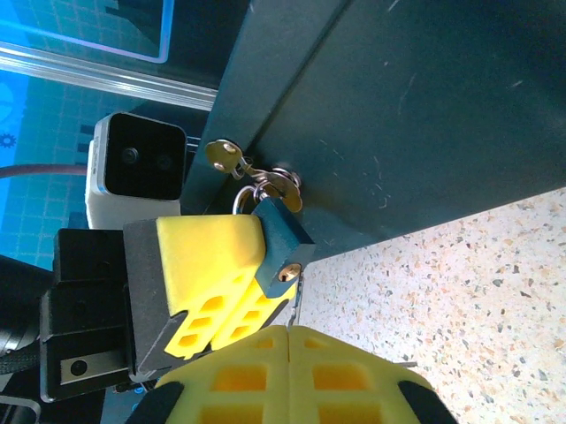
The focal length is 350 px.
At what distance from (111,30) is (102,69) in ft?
0.40

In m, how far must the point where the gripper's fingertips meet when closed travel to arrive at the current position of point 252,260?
0.03

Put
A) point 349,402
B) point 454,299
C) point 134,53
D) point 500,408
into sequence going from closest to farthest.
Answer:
point 349,402 < point 500,408 < point 454,299 < point 134,53

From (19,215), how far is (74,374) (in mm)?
706

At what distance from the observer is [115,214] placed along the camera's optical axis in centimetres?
17.0

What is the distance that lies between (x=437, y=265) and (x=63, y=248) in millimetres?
173

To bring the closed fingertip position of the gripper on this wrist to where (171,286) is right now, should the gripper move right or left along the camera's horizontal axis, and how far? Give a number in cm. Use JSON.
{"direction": "left", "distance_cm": 3.7}

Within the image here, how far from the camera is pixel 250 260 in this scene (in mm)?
112

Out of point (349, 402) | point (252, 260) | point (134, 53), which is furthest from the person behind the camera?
point (134, 53)

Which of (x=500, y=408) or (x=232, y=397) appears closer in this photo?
(x=232, y=397)

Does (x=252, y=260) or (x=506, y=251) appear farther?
(x=506, y=251)

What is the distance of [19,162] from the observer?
2.291ft

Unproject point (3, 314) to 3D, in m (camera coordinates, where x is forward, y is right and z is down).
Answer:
(0.178, -0.146, 0.052)

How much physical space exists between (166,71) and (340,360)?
0.85 meters

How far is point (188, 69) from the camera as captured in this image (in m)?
0.78

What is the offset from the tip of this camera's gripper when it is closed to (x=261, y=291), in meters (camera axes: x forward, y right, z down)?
(0.033, -0.010, -0.007)

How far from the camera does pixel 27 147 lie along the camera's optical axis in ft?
2.32

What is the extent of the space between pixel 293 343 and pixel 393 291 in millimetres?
139

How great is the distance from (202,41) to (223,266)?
2.288ft

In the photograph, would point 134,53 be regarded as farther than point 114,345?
Yes

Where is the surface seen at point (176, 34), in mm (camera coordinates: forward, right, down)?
(674, -212, -355)

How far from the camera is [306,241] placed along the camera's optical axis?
10.8 cm

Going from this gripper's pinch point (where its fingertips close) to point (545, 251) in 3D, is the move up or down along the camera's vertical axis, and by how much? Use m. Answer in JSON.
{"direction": "up", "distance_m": 0.021}

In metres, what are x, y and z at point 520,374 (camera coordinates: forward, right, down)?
(0.132, 0.091, 0.061)

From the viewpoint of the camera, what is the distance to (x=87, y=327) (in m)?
0.14

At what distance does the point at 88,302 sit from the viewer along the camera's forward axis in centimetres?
14.2

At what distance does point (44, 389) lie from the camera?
0.428ft
